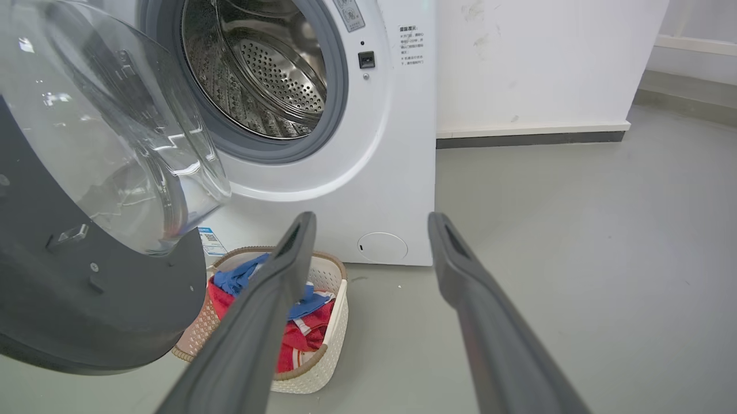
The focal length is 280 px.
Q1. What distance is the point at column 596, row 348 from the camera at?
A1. 0.509 meters

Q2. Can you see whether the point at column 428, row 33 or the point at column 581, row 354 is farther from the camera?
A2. the point at column 581, row 354

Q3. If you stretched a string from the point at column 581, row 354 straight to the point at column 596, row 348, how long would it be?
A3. 0.032 meters

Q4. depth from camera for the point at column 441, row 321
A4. 0.595 meters

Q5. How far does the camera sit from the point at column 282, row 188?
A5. 0.590 meters

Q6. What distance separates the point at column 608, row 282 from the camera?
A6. 0.600 meters

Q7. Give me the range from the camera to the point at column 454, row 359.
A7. 0.536 meters

